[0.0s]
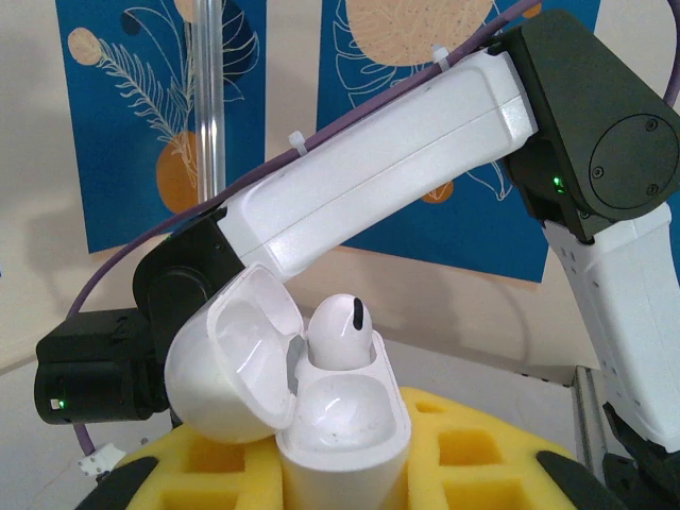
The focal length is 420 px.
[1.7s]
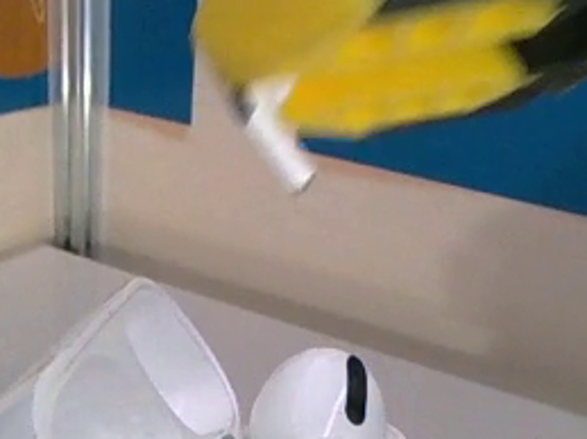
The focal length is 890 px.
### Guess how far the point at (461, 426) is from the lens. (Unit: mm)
Roughly 612 millimetres

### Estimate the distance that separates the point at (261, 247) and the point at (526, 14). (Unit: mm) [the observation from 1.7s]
Roughly 694 millimetres

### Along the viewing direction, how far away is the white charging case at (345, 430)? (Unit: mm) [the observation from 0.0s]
Roughly 63 millimetres

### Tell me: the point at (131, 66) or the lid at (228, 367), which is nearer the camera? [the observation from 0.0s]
The lid at (228, 367)

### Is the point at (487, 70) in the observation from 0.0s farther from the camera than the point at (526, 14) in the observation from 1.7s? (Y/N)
Y

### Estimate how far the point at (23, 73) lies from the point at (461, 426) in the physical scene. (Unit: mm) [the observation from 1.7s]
Roughly 512 millimetres

